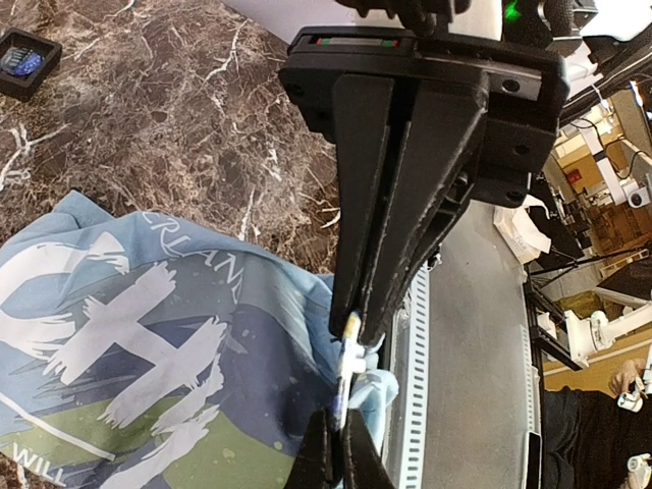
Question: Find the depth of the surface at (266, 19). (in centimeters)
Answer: Roughly 50.0 centimeters from the viewpoint.

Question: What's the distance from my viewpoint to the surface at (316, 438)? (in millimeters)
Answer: About 75 millimeters.

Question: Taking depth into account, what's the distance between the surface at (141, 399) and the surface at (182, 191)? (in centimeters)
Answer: Just about 18.4 centimeters.

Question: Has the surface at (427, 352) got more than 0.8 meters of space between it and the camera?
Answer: No.

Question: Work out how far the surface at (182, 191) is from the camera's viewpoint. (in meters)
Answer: Around 0.297 meters.

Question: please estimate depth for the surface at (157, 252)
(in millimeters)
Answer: I'd say 188 millimeters.

